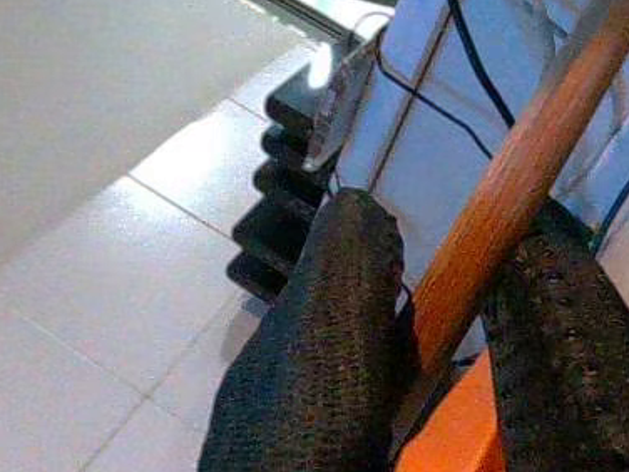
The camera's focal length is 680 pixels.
please estimate depth for the brown wooden stick at (562, 112)
[1] 86 mm
[2] 15 mm
[3] 26 mm
[4] 48 mm
=> [1] 86 mm
Estimate how far from the lens the surface at (489, 245) is.
[1] 15 mm
[2] 84 mm
[3] 47 mm
[4] 26 mm
=> [2] 84 mm
Give the depth of the surface at (373, 404) relative to the camera.
[1] 64 mm
[2] 123 mm
=> [1] 64 mm
Distance from camera to the surface at (191, 213) minus distance to the surface at (593, 290): what is it?
[1] 336 mm
[2] 487 mm
[3] 706 mm
[4] 1024 mm
=> [4] 1024 mm
At what distance from the camera does the surface at (214, 282) appear?
[1] 3666 mm
[2] 551 mm
[3] 1949 mm
[4] 1036 mm
=> [4] 1036 mm
the depth at the surface at (204, 357)?
[1] 488 mm
[2] 970 mm
=> [2] 970 mm
The surface at (66, 374): more than 400 mm from the lens or not?
[1] No
[2] Yes
=> [2] Yes
The brown wooden stick at (562, 112) to the surface at (373, 404), how far?
[1] 29 mm
[2] 48 mm
=> [2] 48 mm
